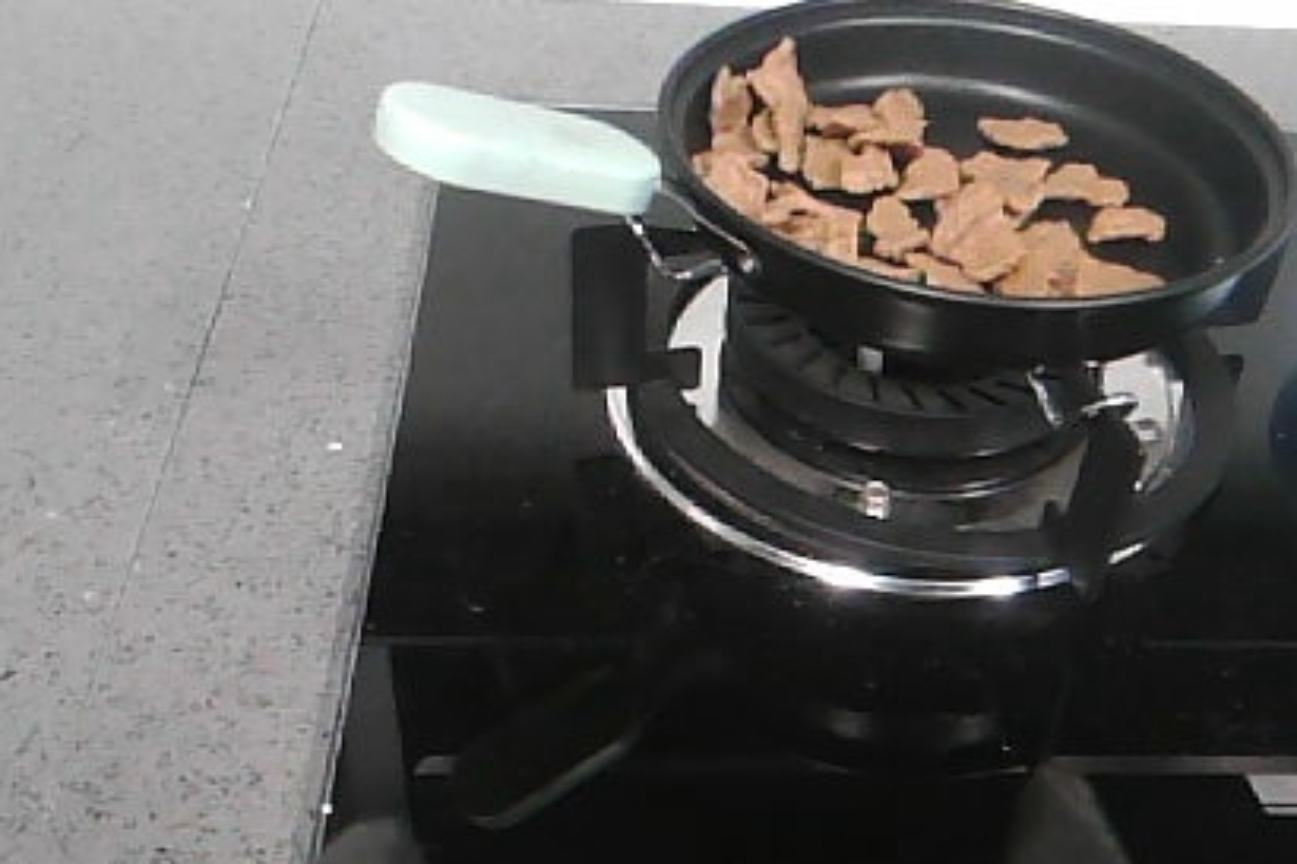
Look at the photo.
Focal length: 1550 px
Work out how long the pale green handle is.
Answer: approximately 6.2 centimeters
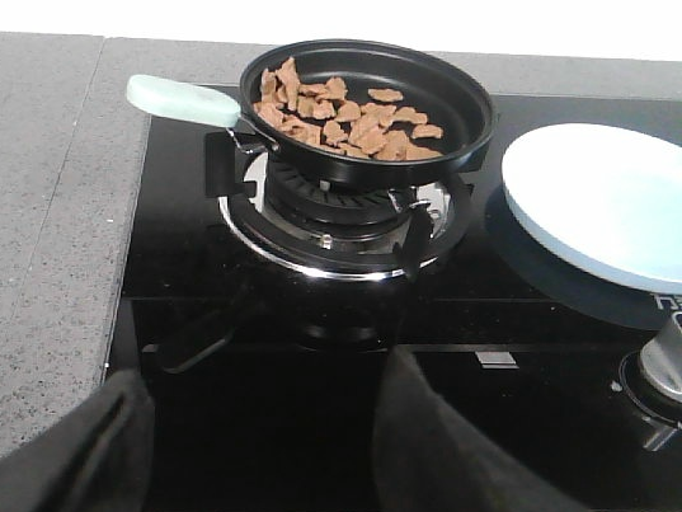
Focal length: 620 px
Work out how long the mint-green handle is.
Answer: approximately 6.3 centimeters
